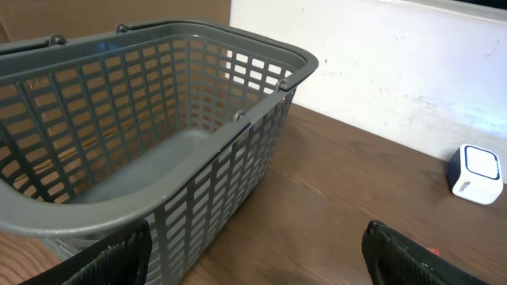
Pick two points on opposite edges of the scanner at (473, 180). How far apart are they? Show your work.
True size ≈ 13.7 cm
Edges: (467, 200), (484, 148)
Apparent size = √((484 − 467)² + (200 − 148)²) = 55 px
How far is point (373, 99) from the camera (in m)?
0.754
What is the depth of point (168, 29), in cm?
47.1
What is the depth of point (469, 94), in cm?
63.7
